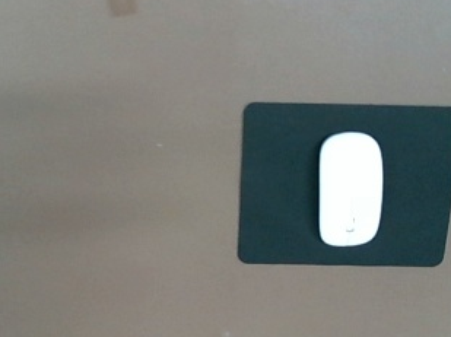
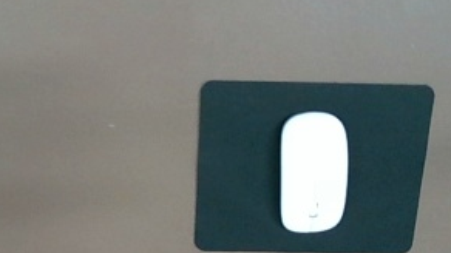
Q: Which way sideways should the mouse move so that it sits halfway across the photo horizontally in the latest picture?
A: left
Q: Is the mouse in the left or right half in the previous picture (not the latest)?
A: right
